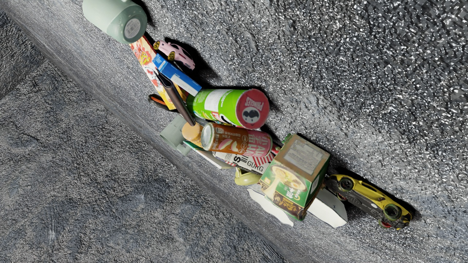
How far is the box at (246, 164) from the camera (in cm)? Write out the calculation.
Edge pixels: (212, 154), (274, 156)
Physical span ≈ 15.7 cm
Span in pixels = √((274 - 212)² + (156 - 154)²) = 62 px
Focal length ≈ 340 px
Depth = focal length × physical span / span in pixels = 340 × 15.7 / 62 = 86.1 cm
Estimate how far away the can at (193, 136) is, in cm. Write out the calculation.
Edge pixels: (196, 122), (196, 145)
Physical span ≈ 7.1 cm
Span in pixels = 145 - 122 = 23 px
Depth = focal length × physical span / span in pixels = 340 × 7.1 / 23 = 105.0 cm
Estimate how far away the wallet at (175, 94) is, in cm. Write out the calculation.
Edge pixels: (157, 69), (192, 126)
Physical span ≈ 14.9 cm
Span in pixels = √((192 - 157)² + (126 - 69)²) = 67 px
Depth = focal length × physical span / span in pixels = 340 × 14.9 / 67 = 75.6 cm
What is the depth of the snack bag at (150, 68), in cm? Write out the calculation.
Edge pixels: (129, 45), (175, 107)
Physical span ≈ 19.3 cm
Span in pixels = √((175 - 129)² + (107 - 45)²) = 77 px
Depth = focal length × physical span / span in pixels = 340 × 19.3 / 77 = 85.2 cm
